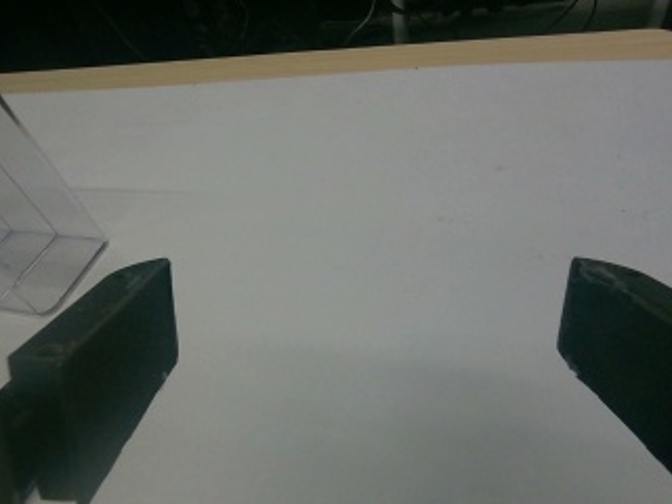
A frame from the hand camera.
Q: whether the spot at (x=70, y=238) is farther from the viewer than the spot at (x=484, y=238)
A: yes
Q: how far past the spot at (x=288, y=175) is the spot at (x=95, y=85), depth-wise
A: 214 mm behind.
Q: What's the camera depth reading for the spot at (x=551, y=187)?
A: The camera is 242 mm from the spot at (x=551, y=187).
Q: Compute the depth of the spot at (x=55, y=187) in camera coordinates.
A: Maybe 244 mm.
Q: Need depth of the spot at (x=393, y=307) from the camera.
A: About 208 mm.
